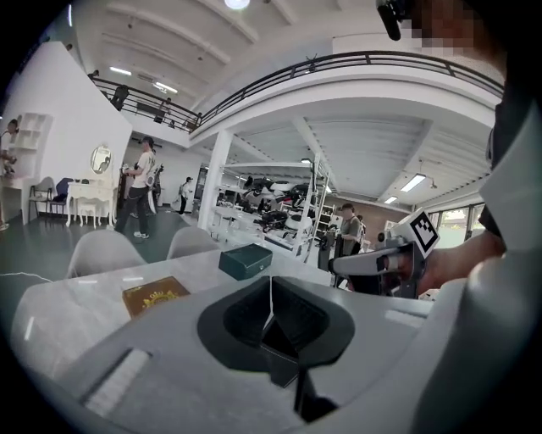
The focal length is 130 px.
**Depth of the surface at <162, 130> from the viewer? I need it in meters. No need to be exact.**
Approximately 2.8 m

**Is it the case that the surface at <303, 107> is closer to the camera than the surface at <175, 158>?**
Yes

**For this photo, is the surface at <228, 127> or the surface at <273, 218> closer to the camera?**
The surface at <273, 218>

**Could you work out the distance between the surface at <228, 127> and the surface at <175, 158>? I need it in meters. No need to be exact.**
Approximately 3.4 m

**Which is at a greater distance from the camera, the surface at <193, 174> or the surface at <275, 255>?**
The surface at <193, 174>

